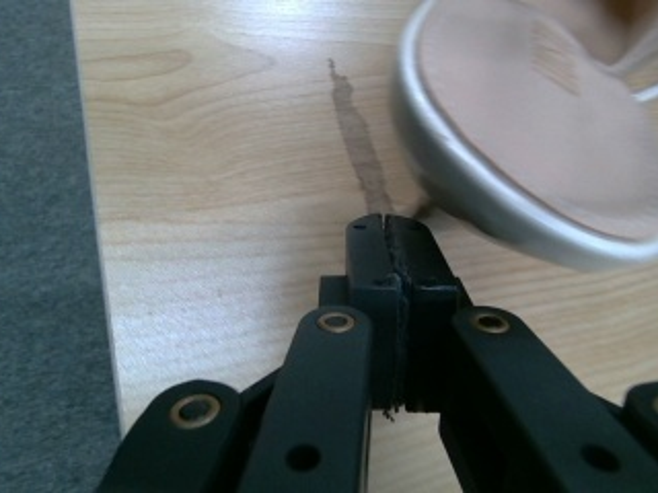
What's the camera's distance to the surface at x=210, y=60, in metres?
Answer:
roughly 0.135 m
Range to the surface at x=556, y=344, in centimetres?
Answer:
roughly 12.8 cm
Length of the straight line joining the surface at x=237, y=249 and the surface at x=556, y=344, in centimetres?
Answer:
roughly 9.5 cm
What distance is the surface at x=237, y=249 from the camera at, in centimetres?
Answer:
roughly 11.5 cm
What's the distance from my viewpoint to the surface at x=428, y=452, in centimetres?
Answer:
roughly 10.7 cm
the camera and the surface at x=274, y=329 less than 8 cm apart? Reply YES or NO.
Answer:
NO
